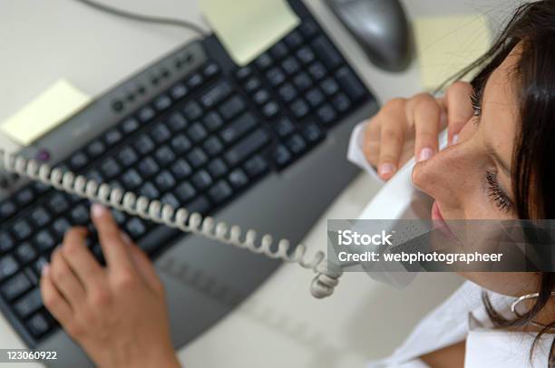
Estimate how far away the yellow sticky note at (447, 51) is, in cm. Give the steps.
Edges: (414, 38), (492, 38)
True size: about 9.1 cm
Size in pixels = 492 - 414 = 78 px
Focal length: about 620 px
Depth = focal length * true size / size in pixels = 620 * 9.1 / 78 = 72.3 cm
